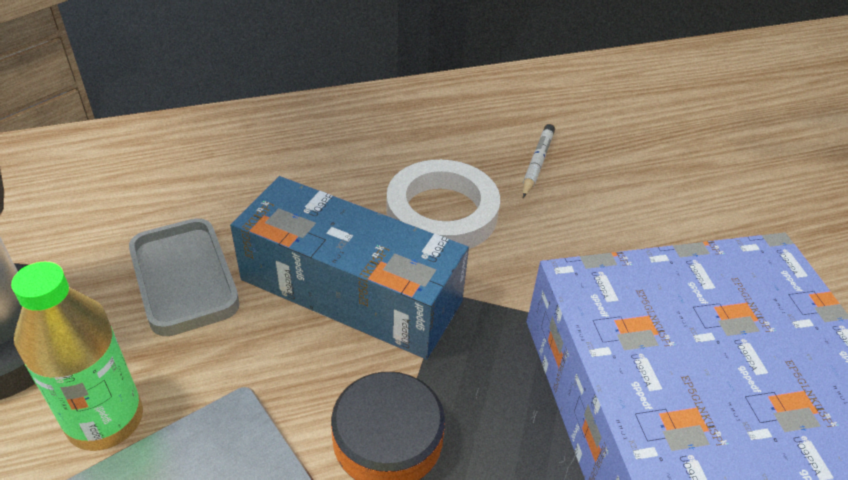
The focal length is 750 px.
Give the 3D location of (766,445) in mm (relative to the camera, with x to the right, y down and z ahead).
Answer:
(229, 137, 498)

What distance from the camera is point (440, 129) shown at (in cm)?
86.8

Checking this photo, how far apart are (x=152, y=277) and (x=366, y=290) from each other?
21.6cm

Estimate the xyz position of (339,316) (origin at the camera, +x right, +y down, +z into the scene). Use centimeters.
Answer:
(-7.4, 6.7, 65.1)

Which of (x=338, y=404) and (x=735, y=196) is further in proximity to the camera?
(x=735, y=196)

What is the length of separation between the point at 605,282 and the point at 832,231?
1.089 ft

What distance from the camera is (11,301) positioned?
57.8 cm

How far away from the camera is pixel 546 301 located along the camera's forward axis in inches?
23.86

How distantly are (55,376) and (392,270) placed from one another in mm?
255

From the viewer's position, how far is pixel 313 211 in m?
0.652

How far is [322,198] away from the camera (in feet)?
2.181

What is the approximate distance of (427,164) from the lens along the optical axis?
783 millimetres

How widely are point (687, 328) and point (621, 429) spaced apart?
0.111 metres

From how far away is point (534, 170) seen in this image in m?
0.801

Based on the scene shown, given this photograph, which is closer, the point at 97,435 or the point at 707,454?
the point at 707,454

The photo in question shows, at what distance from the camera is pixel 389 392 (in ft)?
1.864

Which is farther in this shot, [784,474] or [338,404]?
[338,404]

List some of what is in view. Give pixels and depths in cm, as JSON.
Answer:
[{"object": "tray", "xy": [183, 277], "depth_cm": 68.5}, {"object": "bottle", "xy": [74, 359], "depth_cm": 48.9}]
